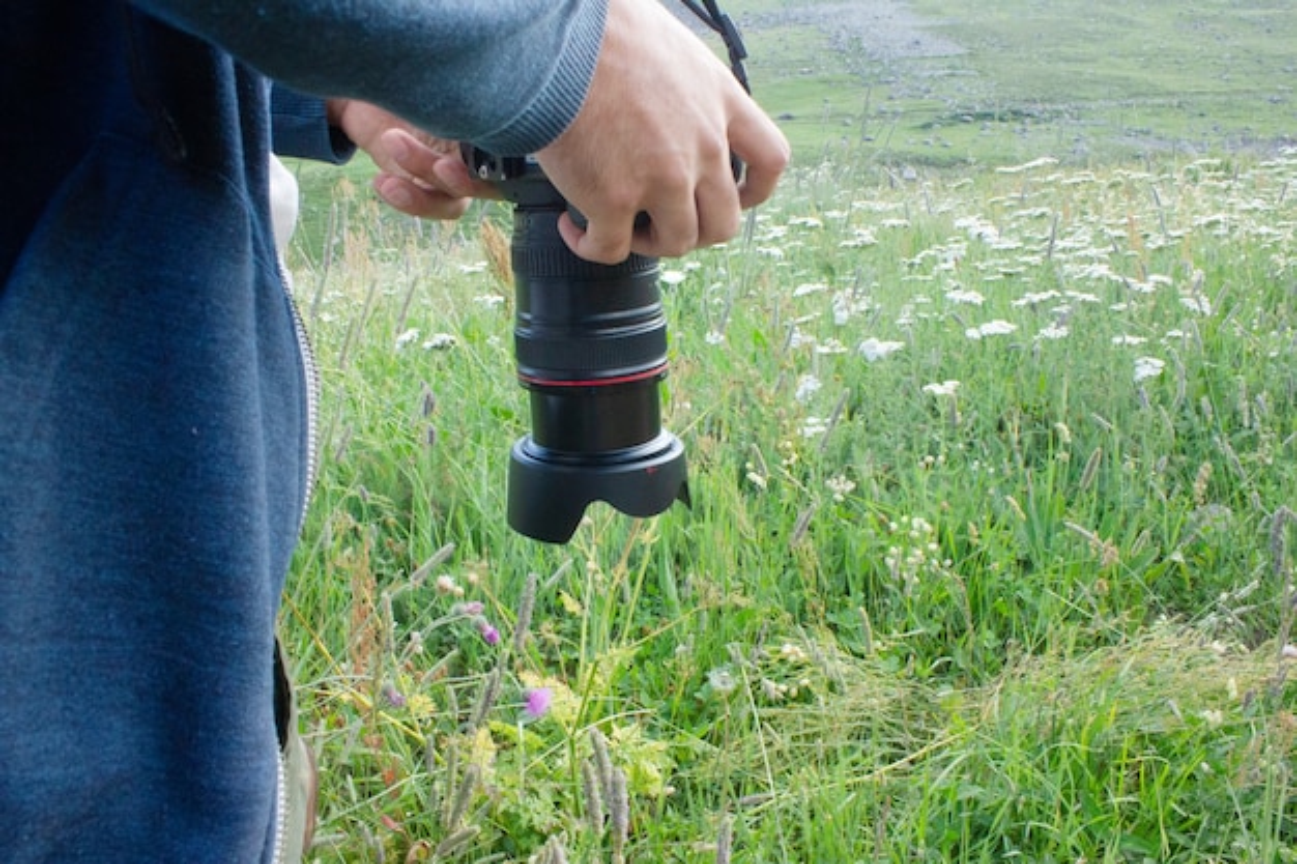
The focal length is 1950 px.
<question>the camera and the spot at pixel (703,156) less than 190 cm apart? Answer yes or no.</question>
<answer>yes</answer>
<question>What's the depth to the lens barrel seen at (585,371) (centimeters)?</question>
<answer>92.7 cm</answer>
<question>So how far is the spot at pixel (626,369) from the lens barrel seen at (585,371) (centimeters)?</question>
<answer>2.0 cm</answer>
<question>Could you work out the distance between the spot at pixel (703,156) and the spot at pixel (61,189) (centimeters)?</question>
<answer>23.9 cm</answer>
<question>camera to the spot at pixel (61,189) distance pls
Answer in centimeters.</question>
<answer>68.2 cm</answer>
